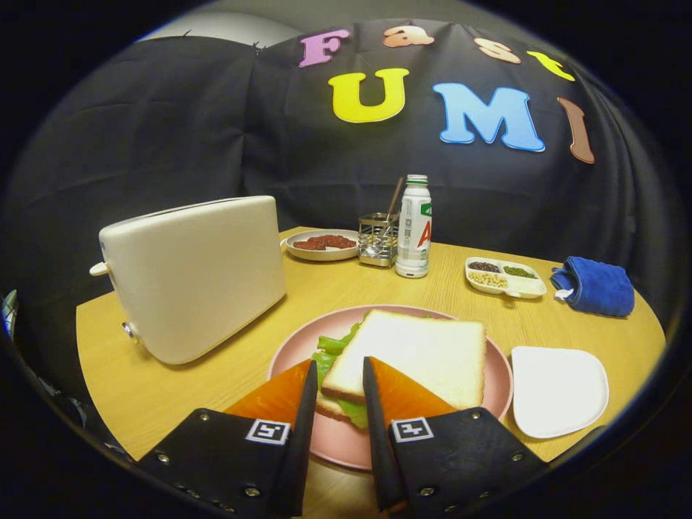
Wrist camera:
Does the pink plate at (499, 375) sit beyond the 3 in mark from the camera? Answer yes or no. Yes
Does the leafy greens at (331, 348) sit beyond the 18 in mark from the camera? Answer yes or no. No
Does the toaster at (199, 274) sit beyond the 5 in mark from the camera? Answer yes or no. Yes
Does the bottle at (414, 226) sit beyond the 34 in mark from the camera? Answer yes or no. No
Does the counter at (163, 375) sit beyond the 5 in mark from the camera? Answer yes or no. Yes
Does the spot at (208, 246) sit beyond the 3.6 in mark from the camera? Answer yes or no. Yes
